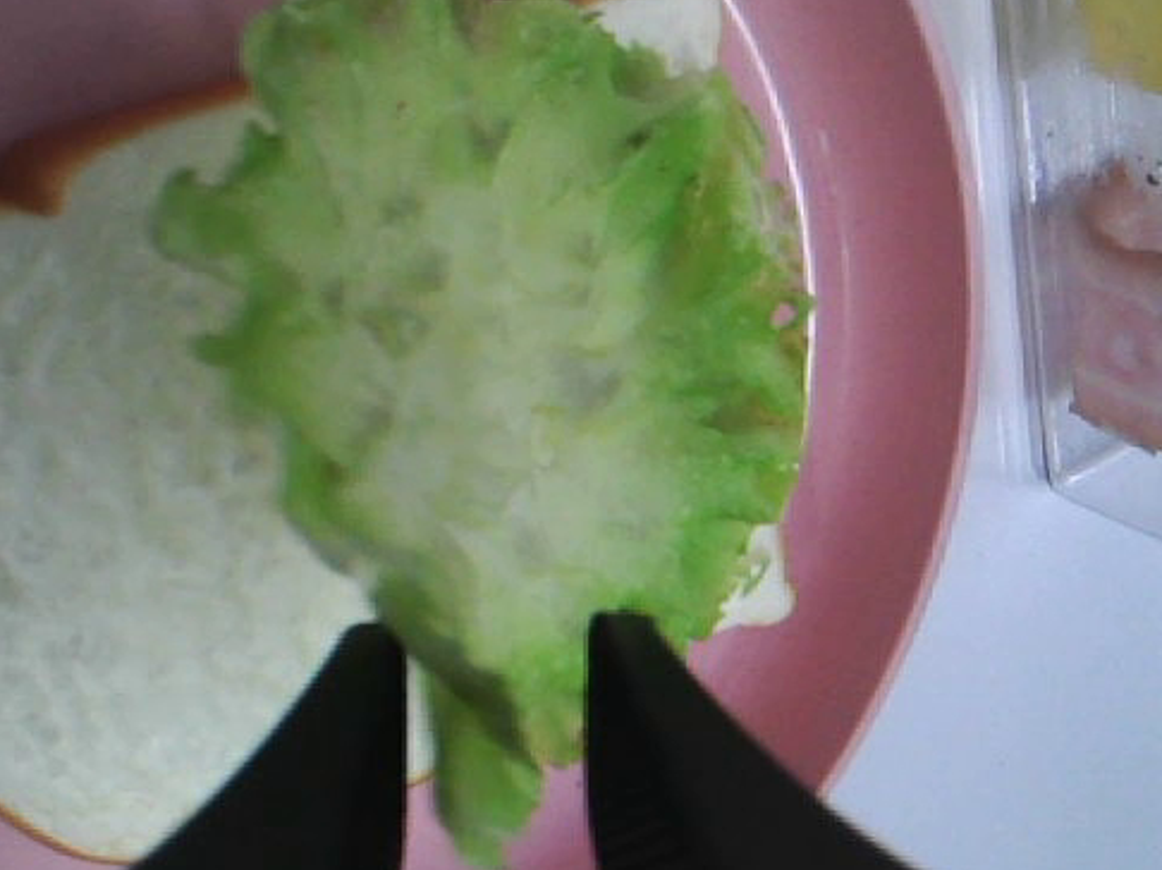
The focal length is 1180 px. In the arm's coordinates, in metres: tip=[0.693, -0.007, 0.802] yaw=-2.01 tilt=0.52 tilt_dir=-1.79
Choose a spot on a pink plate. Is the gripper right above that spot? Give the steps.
Pink plate: pixel (900, 350)
Going straight down, the gripper lands at: (322, 554)
Offset right in the picture ≈ 0.106 m
Offset up in the picture ≈ 0.018 m
Picture right, in the arm's axes = (cos(yaw), sin(yaw)) = (cos(-2.01), sin(-2.01)) = (-0.425, -0.905)
Picture up, in the arm's axes = (-sin(yaw), cos(yaw)) = (0.905, -0.425)
Move = offset right × picture right + offset up × picture up = 0.106 × (-0.425, -0.905) + 0.018 × (0.905, -0.425) = (-0.029, -0.104) m
Target = tip + move = (0.693, -0.007) + (-0.029, -0.104) = (0.664, -0.111) m
Length of the move = √((-0.029)² + (-0.104)²) = 0.108 m
Lined up (within 0.02 m)? 0.108 ≥ 0.02, so no
